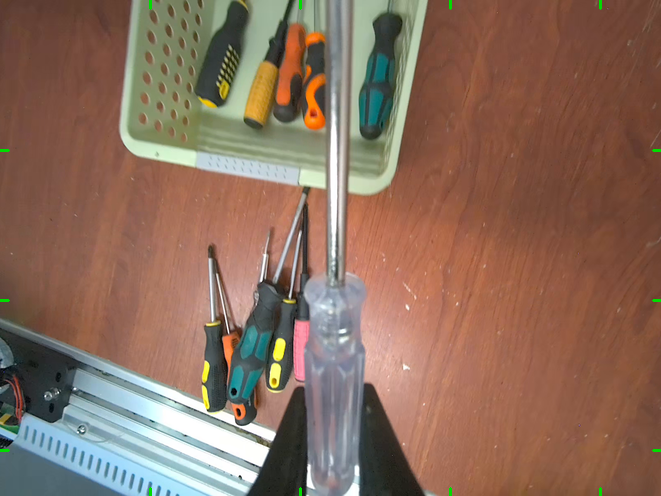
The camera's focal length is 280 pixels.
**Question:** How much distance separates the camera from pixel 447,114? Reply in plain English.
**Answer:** From where the picture was taken, pixel 447,114 is about 26.1 cm away.

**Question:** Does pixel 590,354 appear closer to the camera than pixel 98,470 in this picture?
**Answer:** Yes.

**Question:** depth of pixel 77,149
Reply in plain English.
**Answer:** From the look of it, pixel 77,149 is 32.2 cm from the camera.

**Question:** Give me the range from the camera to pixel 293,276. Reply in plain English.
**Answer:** From the look of it, pixel 293,276 is 28.4 cm from the camera.

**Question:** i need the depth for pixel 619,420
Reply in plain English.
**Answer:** Relative to the camera, pixel 619,420 sits at a depth of 25.5 cm.

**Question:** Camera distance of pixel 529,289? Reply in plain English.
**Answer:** Looking through the camera, pixel 529,289 is about 26.0 cm away.

